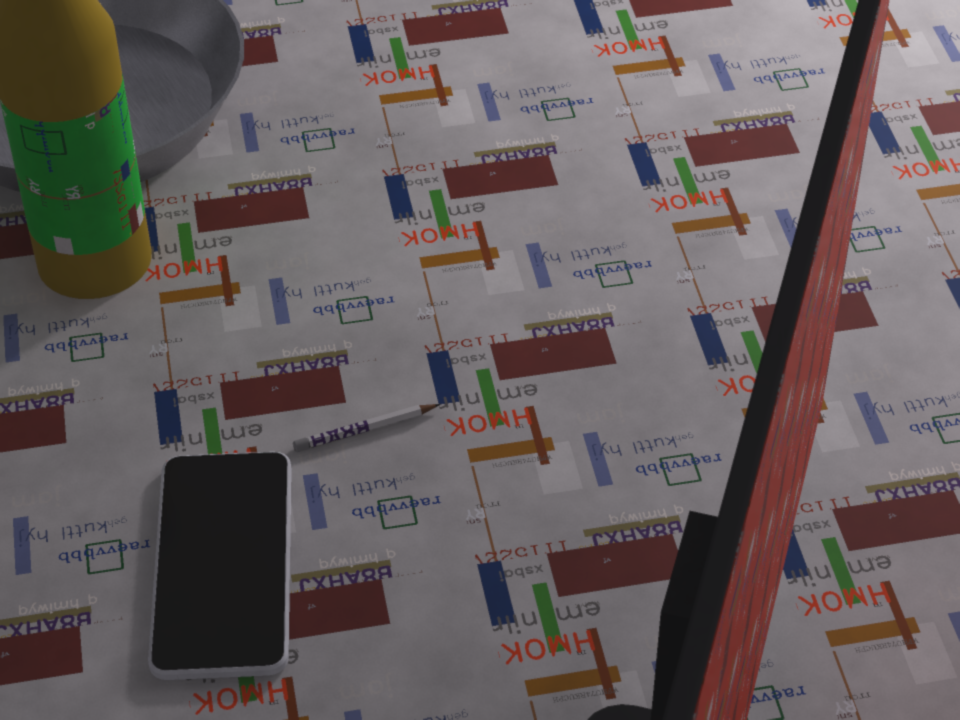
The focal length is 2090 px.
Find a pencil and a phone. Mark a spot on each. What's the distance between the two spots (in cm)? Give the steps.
Pencil: at (361, 427), depth ≈ 127.7 cm
Phone: at (222, 567), depth ≈ 120.0 cm
Difference in the image plane ≈ 10.9 cm
Depth difference = 127.7 - 120.0 = 7.7 cm
Straight-line distance = sqrt(difference in the image plane^2 + depth difference^2) = sqrt(10.9^2 + 7.7^2) = 13.3 cm
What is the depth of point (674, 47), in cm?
154.3
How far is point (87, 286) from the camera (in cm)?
135.6
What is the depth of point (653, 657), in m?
1.165
